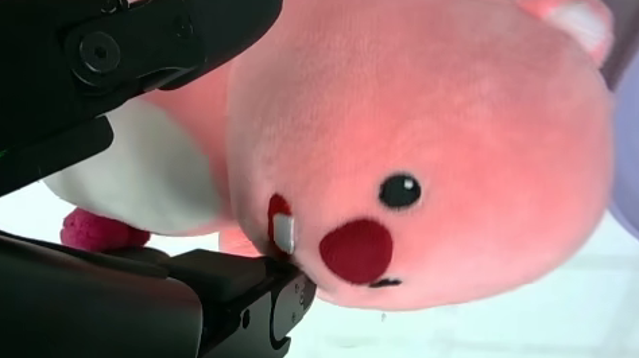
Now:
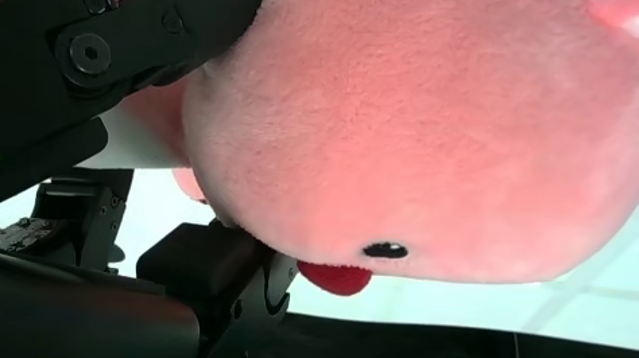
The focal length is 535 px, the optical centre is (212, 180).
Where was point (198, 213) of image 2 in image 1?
hidden
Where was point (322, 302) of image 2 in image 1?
out of view
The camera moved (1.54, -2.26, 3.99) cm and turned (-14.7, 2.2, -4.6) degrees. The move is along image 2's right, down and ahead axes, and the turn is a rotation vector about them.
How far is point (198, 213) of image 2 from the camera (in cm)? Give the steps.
Match in image 1: hidden, so can't triangulate
Depth by eye ≈ 30.1 cm
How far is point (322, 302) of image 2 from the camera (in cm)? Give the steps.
Match in image 1: out of view, so can't triangulate
Depth by eye ≈ 37.3 cm
